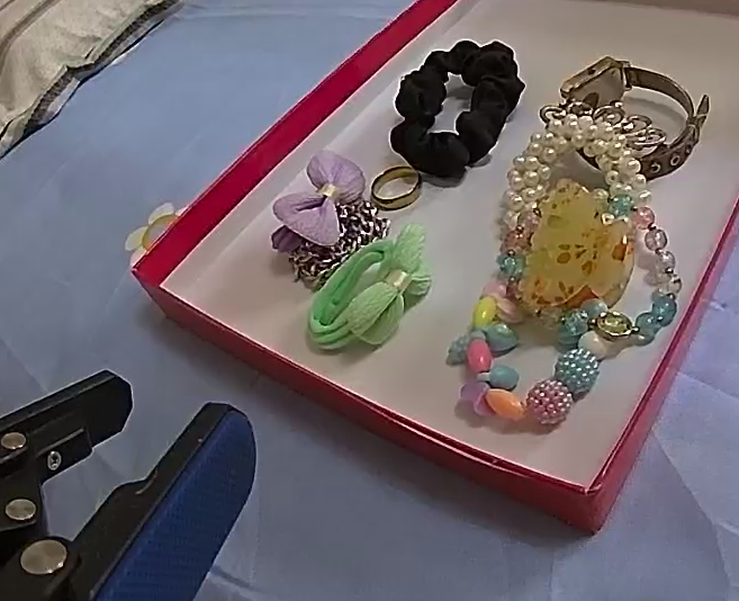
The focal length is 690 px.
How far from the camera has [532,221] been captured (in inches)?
9.46

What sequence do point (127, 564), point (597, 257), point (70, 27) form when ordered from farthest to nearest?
point (70, 27) → point (597, 257) → point (127, 564)

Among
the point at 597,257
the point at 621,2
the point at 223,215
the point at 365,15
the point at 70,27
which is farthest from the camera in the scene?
the point at 70,27

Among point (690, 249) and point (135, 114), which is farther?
point (135, 114)

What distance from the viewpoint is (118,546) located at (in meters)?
0.08

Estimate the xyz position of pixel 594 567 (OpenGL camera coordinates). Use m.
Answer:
(0.057, -0.074, -0.170)

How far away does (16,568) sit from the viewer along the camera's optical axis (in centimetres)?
7.8

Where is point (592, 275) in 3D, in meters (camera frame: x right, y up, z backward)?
(0.069, 0.007, -0.209)

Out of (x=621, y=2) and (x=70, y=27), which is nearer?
(x=621, y=2)

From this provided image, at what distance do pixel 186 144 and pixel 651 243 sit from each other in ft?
0.94

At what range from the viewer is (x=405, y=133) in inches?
11.66

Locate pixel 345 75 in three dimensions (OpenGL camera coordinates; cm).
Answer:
(-1.5, 11.4, -34.3)

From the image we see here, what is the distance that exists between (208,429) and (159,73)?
1.486 ft

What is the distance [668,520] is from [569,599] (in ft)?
0.11

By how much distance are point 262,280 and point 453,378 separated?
4.13 inches

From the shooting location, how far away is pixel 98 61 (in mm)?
557

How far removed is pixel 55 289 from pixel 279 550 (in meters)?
0.21

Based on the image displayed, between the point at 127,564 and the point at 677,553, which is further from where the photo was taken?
the point at 677,553

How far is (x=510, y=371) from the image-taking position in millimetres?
215

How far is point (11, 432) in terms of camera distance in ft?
0.51

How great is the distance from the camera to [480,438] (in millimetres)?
211

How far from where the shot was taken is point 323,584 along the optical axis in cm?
19.7

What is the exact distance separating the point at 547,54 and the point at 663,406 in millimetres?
215
